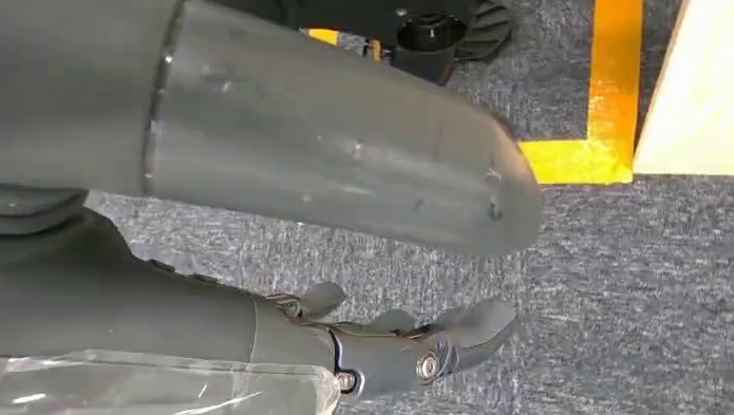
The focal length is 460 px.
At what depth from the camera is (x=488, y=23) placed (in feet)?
2.19

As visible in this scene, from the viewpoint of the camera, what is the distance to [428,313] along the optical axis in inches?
26.71

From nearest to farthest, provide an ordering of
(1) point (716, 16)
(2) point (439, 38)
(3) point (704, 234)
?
(1) point (716, 16), (2) point (439, 38), (3) point (704, 234)

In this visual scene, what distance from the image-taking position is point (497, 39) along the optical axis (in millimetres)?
664

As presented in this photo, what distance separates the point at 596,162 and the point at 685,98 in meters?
0.26

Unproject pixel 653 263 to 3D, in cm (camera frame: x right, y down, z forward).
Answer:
(36.3, 7.1, 55.6)

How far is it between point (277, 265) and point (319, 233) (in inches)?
3.83

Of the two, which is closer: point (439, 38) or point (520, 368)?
point (439, 38)

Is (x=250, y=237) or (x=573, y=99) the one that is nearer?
(x=573, y=99)

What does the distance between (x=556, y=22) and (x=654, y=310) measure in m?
0.42

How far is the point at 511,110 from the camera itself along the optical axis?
0.67m

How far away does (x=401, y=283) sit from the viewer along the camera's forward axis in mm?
703

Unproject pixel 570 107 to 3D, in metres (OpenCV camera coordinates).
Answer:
(0.289, -0.143, 0.628)

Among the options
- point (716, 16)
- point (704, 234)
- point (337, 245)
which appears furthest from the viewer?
point (337, 245)

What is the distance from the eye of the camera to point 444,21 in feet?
1.11

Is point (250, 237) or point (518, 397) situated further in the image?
point (250, 237)

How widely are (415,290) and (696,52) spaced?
0.49 metres

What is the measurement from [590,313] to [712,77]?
1.178 feet

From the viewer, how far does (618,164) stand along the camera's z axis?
591mm

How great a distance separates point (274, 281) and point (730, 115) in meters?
0.67

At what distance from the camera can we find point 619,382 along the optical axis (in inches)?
21.85

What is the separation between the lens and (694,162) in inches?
19.72

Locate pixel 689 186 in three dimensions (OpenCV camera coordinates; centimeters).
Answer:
(40.8, -2.7, 55.0)
